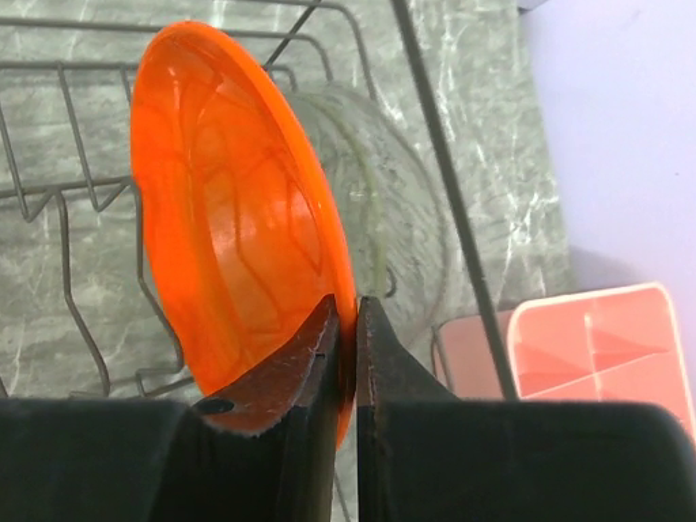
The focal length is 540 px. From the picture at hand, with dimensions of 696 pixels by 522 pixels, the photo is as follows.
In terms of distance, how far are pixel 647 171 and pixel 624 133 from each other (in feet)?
0.147

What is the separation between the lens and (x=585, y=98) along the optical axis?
1.776ft

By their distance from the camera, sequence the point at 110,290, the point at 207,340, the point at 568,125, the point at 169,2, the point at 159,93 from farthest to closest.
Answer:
the point at 568,125
the point at 169,2
the point at 110,290
the point at 207,340
the point at 159,93

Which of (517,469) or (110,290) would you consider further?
(110,290)

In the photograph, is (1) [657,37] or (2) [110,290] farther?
(1) [657,37]

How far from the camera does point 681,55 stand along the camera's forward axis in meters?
0.464

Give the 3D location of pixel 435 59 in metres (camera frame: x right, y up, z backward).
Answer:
(0.078, 0.179, -0.465)

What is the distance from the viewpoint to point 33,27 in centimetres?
28.3

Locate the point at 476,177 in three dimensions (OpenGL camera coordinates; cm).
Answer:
(11.5, 7.5, -47.2)

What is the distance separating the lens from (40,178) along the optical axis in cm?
27.5

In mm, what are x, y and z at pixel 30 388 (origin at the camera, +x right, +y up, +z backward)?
(-151, -60, -261)

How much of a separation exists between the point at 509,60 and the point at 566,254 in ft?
0.676

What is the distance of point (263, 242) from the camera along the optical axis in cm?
18.9

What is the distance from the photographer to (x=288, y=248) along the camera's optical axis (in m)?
0.179

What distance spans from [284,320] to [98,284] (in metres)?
0.147

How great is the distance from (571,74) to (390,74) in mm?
240

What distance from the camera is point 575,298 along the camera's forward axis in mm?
386

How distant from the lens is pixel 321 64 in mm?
391

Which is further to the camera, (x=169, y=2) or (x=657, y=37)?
(x=657, y=37)

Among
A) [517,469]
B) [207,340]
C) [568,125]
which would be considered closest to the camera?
[517,469]

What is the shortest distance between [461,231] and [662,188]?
316 millimetres

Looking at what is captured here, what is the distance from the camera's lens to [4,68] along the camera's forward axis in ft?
0.893

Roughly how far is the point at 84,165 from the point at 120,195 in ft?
0.076
